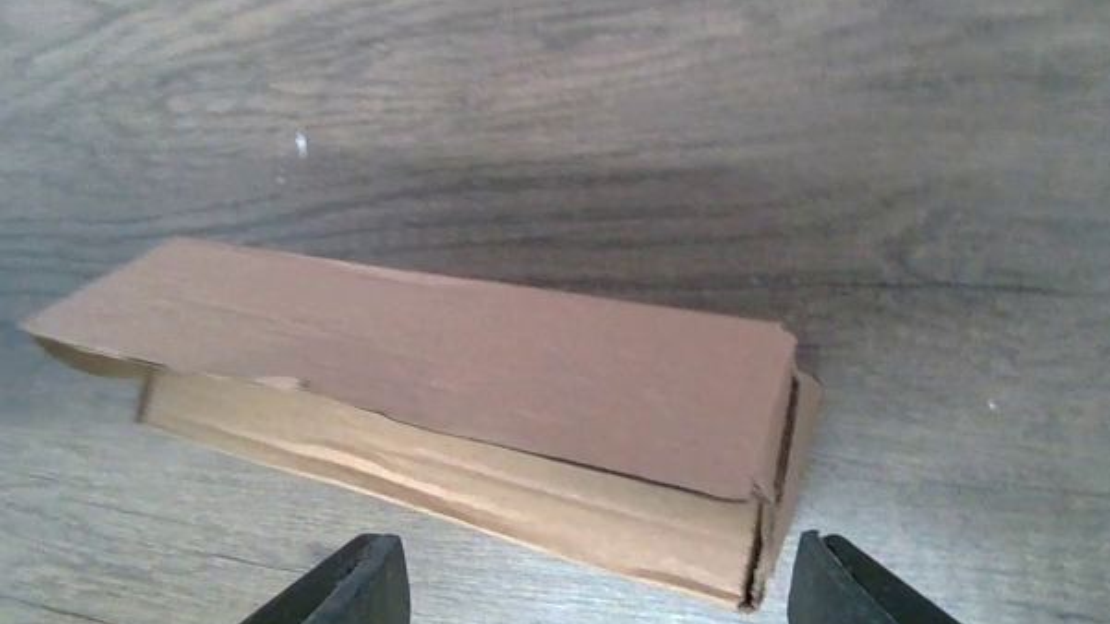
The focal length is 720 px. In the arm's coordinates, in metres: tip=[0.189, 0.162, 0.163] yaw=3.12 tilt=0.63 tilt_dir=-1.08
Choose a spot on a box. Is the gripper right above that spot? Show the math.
Box: pixel (625, 438)
Going straight down, the gripper lands at: (697, 508)
Gap right in the image ~ -0.006 m
Gap up in the image ~ 0.017 m
Image right, in the arm's axes = (cos(yaw), sin(yaw)) = (cos(3.12), sin(3.12)) = (-1.000, 0.022)
Image up, in the arm's axes = (-sin(yaw), cos(yaw)) = (-0.022, -1.000)
Move = gap right * image right + gap up * image up = -0.006 * (-1.000, 0.022) + 0.017 * (-0.022, -1.000) = (0.006, -0.017) m
Goal = tip + move = (0.189, 0.162) + (0.006, -0.017) = (0.195, 0.145) m
Distance to move = sqrt(0.006**2 + (-0.017)**2) = 0.018 m
Lined up (within 0.02 m)? 0.018 < 0.02, so yes
